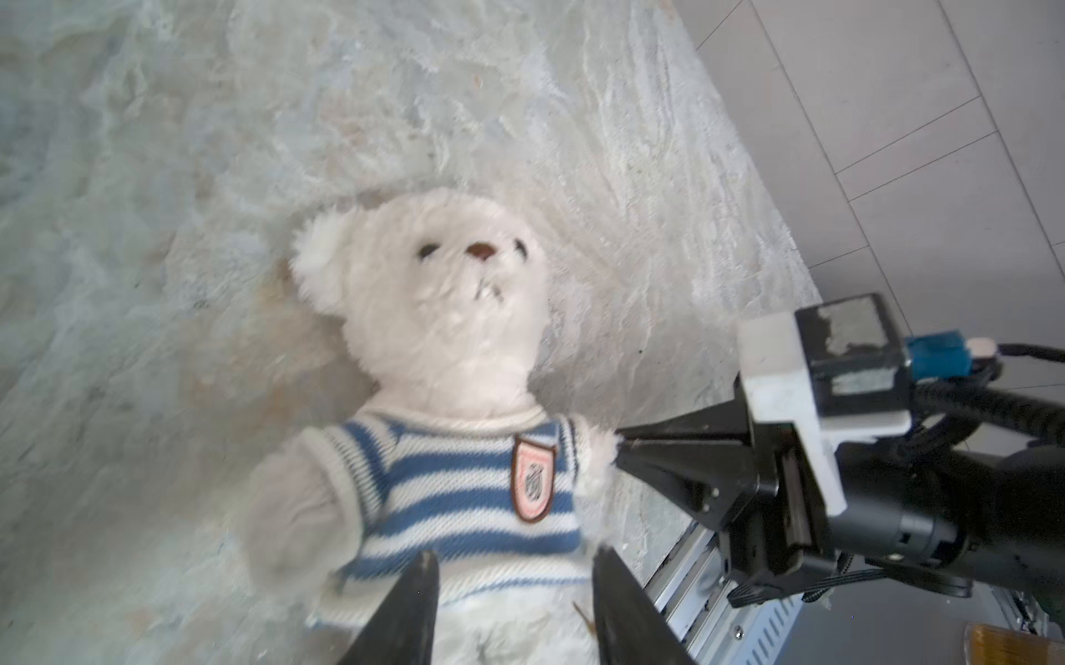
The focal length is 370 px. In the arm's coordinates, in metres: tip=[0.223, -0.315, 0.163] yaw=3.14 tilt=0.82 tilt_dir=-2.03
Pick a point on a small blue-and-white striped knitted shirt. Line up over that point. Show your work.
Small blue-and-white striped knitted shirt: at (430, 483)
Where the gripper would land: (439, 525)
Offset right in the image ≈ -0.004 m
Offset up in the image ≈ 0.015 m
Image right, in the arm's axes = (cos(yaw), sin(yaw)) = (cos(3.14), sin(3.14)) = (-1.000, 0.002)
Image up, in the arm's axes = (-sin(yaw), cos(yaw)) = (-0.002, -1.000)
Move = offset right × image right + offset up × image up = -0.004 × (-1.000, 0.002) + 0.015 × (-0.002, -1.000) = (0.004, -0.015) m
New position = tip + move = (0.223, -0.315) + (0.004, -0.015) = (0.227, -0.330) m
Distance to move = √(0.004² + (-0.015)²) = 0.016 m
Lined up before moving (within 0.02 m)? 0.016 < 0.02, so yes
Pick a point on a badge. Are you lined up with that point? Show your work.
Badge: at (534, 458)
Where the gripper would land: (439, 525)
Offset right in the image ≈ 0.049 m
Offset up in the image ≈ 0.024 m
Image right, in the arm's axes = (cos(yaw), sin(yaw)) = (cos(3.14), sin(3.14)) = (-1.000, 0.002)
Image up, in the arm's axes = (-sin(yaw), cos(yaw)) = (-0.002, -1.000)
Move = offset right × image right + offset up × image up = 0.049 × (-1.000, 0.002) + 0.024 × (-0.002, -1.000) = (-0.049, -0.024) m
New position = tip + move = (0.223, -0.315) + (-0.049, -0.024) = (0.174, -0.339) m
Distance to move = √((-0.049)² + (-0.024)²) = 0.055 m
Lined up (within 0.02 m)? 0.055 ≥ 0.02, so no
